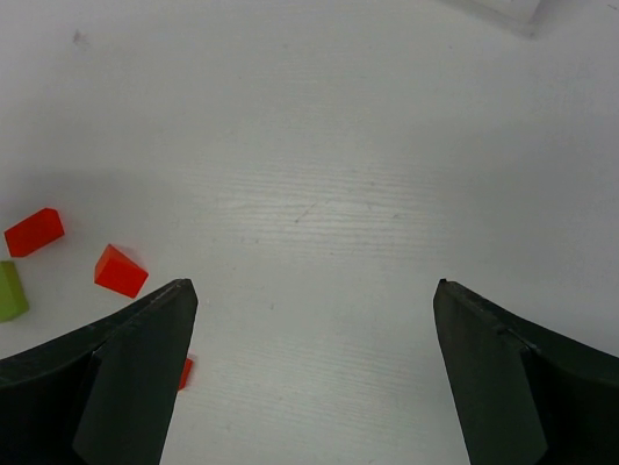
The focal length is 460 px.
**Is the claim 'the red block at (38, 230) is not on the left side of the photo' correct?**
no

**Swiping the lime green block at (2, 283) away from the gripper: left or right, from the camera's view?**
left

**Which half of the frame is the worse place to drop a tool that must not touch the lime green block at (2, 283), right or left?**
left

